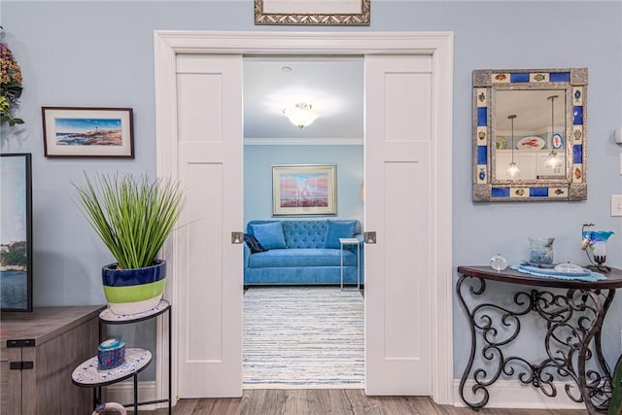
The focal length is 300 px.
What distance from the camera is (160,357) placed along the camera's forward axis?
5.70ft

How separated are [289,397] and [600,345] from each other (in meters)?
1.79

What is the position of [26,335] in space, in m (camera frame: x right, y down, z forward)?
(-1.20, 0.54, 1.27)

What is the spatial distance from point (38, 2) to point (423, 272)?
272 centimetres

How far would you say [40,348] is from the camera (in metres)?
1.29

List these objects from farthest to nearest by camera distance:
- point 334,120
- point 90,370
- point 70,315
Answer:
point 334,120
point 70,315
point 90,370

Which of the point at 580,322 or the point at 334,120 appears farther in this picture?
the point at 334,120

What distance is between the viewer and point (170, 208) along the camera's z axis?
1.64 m

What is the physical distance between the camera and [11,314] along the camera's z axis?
152 centimetres

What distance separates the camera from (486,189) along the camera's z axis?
1745 mm

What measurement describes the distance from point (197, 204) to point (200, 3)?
1.16 m

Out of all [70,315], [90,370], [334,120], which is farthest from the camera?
[334,120]

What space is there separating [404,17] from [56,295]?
2573 mm

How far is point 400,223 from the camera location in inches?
71.8

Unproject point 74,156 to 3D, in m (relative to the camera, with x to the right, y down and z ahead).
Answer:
(-1.36, -0.29, 1.73)

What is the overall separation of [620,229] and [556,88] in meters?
0.90

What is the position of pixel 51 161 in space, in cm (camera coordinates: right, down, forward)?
(-149, -26, 173)

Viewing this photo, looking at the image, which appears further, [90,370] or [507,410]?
[507,410]

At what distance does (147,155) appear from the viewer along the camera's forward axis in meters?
1.75

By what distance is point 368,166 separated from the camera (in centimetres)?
183

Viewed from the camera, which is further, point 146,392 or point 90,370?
point 146,392

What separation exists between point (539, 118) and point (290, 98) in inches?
97.1

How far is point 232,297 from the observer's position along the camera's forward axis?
1.82 m
